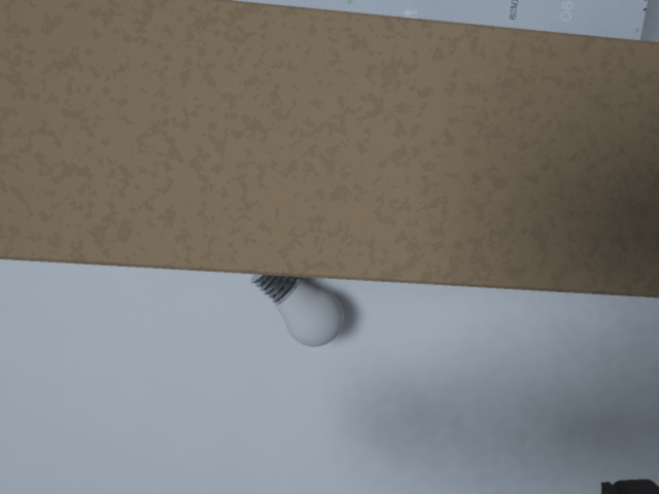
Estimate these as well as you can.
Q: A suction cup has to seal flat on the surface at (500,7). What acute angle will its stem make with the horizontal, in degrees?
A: 90°
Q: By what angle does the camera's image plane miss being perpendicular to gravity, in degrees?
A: 17°
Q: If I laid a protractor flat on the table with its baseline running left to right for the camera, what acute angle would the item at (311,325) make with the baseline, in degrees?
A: 46°
